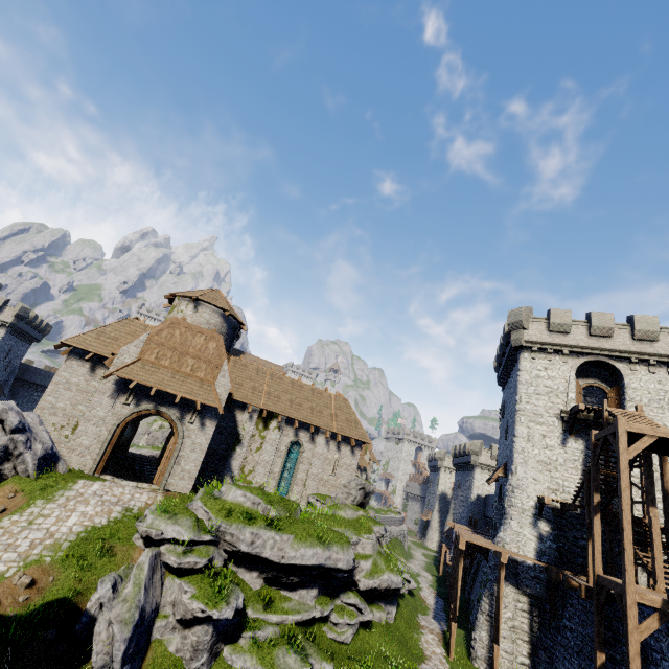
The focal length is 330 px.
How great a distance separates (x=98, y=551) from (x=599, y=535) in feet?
66.0

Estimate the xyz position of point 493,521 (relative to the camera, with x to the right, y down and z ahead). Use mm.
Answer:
(12912, 15113, 27094)

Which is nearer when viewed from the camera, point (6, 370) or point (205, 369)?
point (205, 369)

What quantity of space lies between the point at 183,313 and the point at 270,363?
48.1 m

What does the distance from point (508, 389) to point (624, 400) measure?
8.22 meters

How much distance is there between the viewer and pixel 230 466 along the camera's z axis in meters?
22.3

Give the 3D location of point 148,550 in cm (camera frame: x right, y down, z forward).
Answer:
(-650, 757, 1173)

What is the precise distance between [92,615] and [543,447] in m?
24.8

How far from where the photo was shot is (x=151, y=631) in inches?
432

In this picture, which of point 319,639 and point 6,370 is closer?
point 319,639

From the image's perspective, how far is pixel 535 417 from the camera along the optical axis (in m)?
23.5

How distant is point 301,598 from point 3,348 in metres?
55.5

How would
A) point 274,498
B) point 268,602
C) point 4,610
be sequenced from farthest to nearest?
point 274,498, point 268,602, point 4,610

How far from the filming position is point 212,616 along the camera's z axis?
1105cm

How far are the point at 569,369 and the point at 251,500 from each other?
76.1 feet

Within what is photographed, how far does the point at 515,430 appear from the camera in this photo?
77.9 ft

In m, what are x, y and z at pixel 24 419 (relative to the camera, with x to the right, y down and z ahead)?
(-13.83, 3.80, 14.92)

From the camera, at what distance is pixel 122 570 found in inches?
444

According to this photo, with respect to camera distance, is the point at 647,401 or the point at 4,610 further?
the point at 647,401

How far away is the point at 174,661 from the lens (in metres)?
10.8

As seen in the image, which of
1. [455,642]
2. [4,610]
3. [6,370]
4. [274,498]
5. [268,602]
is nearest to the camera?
[4,610]

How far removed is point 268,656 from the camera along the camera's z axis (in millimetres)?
12109

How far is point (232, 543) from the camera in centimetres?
1336
